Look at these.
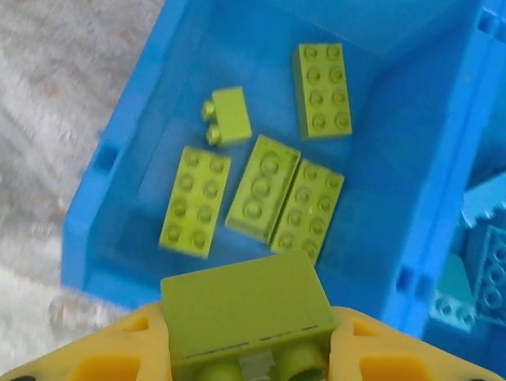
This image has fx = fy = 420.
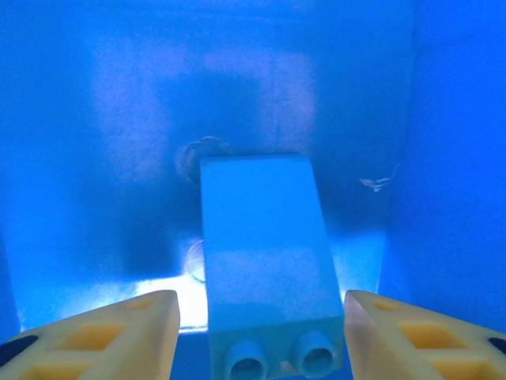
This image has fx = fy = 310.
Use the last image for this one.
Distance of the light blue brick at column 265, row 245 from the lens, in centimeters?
Looks like 7.7 cm.
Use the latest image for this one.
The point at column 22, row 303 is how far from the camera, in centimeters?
It's roughly 9.8 cm from the lens.
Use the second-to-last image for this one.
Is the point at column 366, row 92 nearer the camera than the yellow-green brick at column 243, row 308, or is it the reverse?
The yellow-green brick at column 243, row 308 is in front.
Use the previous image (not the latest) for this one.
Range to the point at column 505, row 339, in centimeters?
About 30.5 cm.
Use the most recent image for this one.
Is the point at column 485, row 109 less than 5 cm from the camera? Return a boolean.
false
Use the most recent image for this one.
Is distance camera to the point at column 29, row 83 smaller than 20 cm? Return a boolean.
true
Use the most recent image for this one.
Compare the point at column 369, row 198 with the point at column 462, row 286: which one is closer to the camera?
The point at column 462, row 286 is nearer the lens.
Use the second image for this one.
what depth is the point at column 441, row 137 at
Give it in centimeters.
Depth: 8.6 cm.
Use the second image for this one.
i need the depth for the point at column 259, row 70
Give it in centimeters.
Estimated at 9.0 cm.
